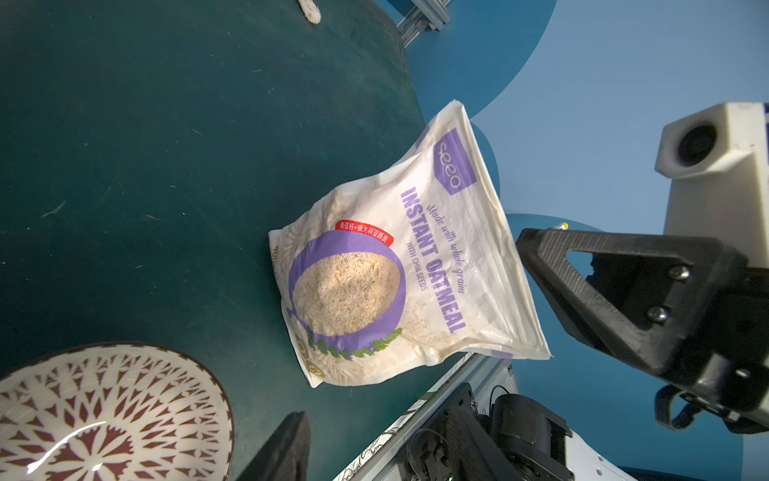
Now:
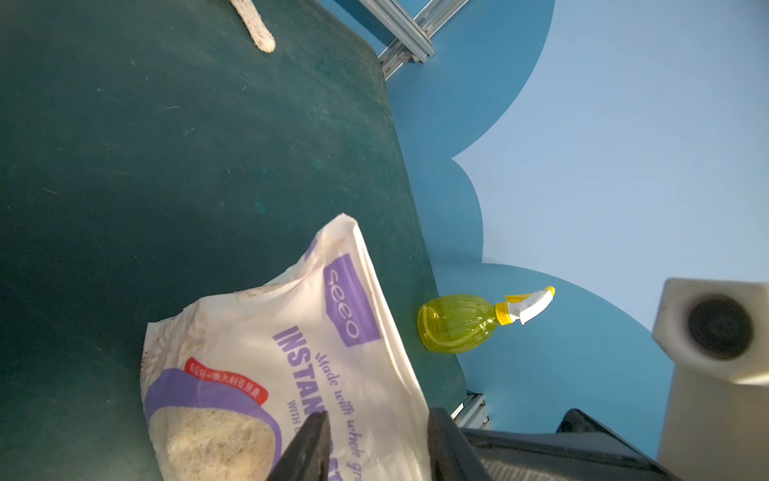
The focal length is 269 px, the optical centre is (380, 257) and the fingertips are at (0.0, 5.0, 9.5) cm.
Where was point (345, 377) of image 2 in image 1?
[449, 216]
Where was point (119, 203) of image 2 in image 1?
[236, 144]
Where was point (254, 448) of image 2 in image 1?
[381, 281]
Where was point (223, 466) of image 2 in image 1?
[362, 292]
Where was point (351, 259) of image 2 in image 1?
[457, 131]
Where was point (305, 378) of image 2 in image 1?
[419, 224]
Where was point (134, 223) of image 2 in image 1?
[247, 160]
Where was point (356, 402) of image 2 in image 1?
[457, 231]
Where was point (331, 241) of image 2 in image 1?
[441, 124]
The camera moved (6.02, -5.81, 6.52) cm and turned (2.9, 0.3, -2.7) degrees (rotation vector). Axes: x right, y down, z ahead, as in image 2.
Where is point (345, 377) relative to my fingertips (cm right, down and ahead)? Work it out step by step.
In image 1: (449, 216)
Lens distortion: small, but non-square pixels can throw off triangulation
Depth by eye ≈ 11.4 cm
Right of the camera ≈ -1.4 cm
Down from the camera ≈ 4.7 cm
From the fingertips = (right, down, depth) - fingertips = (-1.4, 4.7, 11.4) - (0.0, 5.0, 9.5) = (-1.4, -0.3, 1.9) cm
Would closing now pinch that exact spot? no
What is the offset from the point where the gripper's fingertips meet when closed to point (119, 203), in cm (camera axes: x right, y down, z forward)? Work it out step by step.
In image 1: (236, 144)
Lens distortion: small
Corrected for the turn = (236, 144) rotated by (-2.9, -0.3, 2.7) degrees = (242, 153)
Shift in x = 242 - 119 = 123 px
Pixels from centre = 242 - 380 = -138 px
Depth = (focal length × move right - pixels from centre × move ahead) / shift = (269 × 6.02 - (-138) × 6.52) / 123 = (1619.38 - (-899.76)) / 123 = 2519.14 / 123 = 20.5 cm
Right of the camera ≈ -19.9 cm
Down from the camera ≈ -3.9 cm
From the fingertips = (right, down, depth) - fingertips = (-19.9, -3.9, 20.5) - (0.0, 5.0, 9.5) = (-19.9, -8.9, 11.0) cm
Would closing now pinch that exact spot? no
